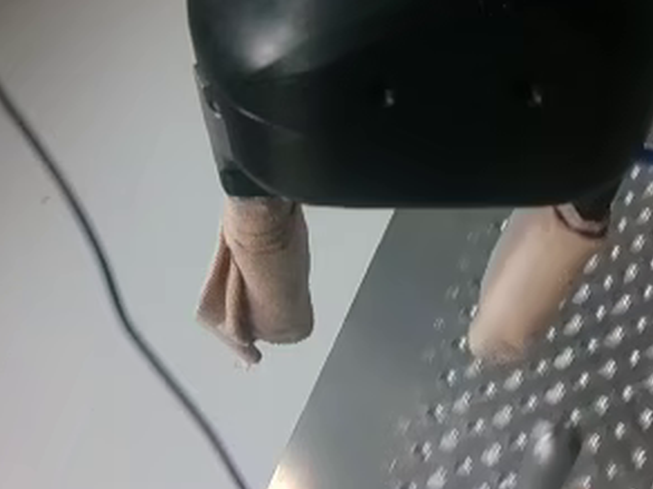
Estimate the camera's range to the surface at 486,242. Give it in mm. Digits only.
378
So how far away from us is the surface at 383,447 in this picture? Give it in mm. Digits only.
319
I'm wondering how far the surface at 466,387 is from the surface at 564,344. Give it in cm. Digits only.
5.5
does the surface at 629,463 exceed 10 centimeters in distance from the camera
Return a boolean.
true
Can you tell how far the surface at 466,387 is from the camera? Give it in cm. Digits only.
33.0
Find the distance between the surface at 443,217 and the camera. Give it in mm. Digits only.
392
